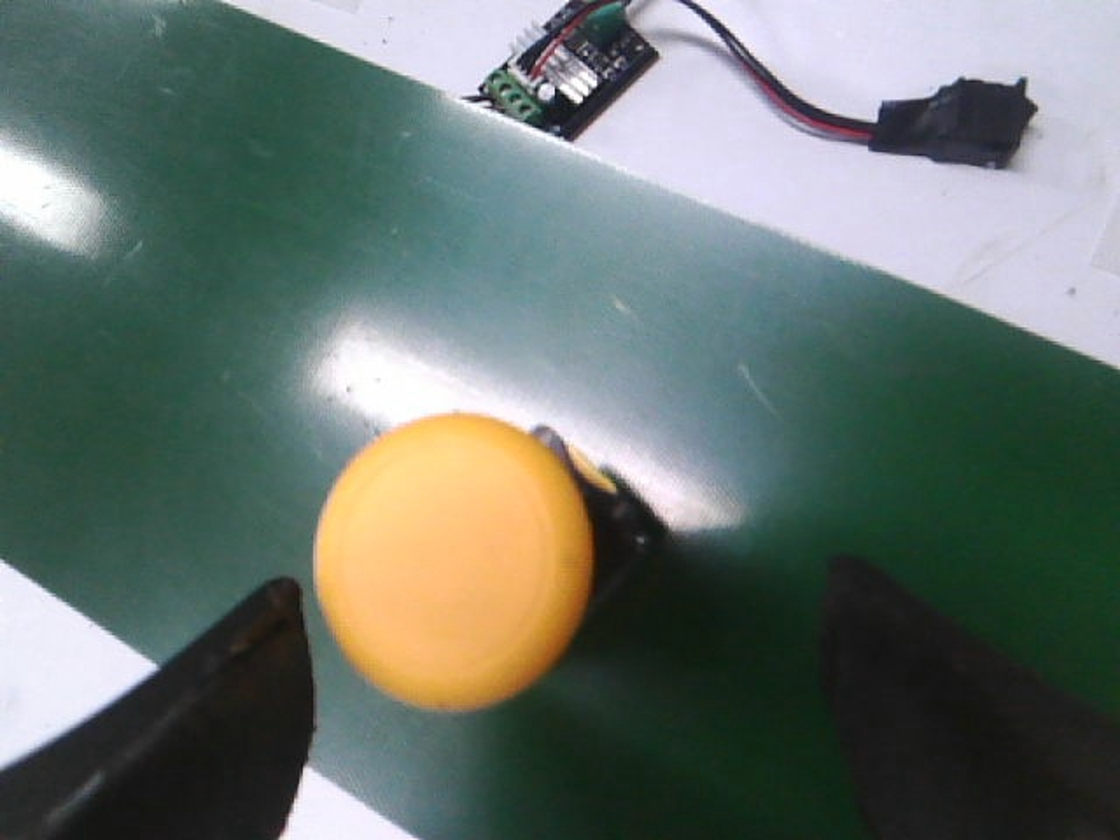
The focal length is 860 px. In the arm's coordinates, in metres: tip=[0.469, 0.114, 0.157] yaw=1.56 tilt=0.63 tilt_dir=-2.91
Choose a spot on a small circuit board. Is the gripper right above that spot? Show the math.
Small circuit board: pixel (573, 65)
Where the gripper would land: (576, 636)
Gap right in the picture ≈ -0.017 m
Gap up in the picture ≈ 0.173 m
Picture right, in the arm's axes = (cos(yaw), sin(yaw)) = (cos(1.56), sin(1.56)) = (0.011, 1.000)
Picture up, in the arm's axes = (-sin(yaw), cos(yaw)) = (-1.000, 0.011)
Move = gap right × picture right + gap up × picture up = -0.017 × (0.011, 1.000) + 0.173 × (-1.000, 0.011) = (-0.173, -0.015) m
Goal = tip + move = (0.469, 0.114) + (-0.173, -0.015) = (0.296, 0.099) m
Distance to move = √((-0.173)² + (-0.015)²) = 0.174 m
Lined up (within 0.02 m)? 0.174 ≥ 0.02, so no
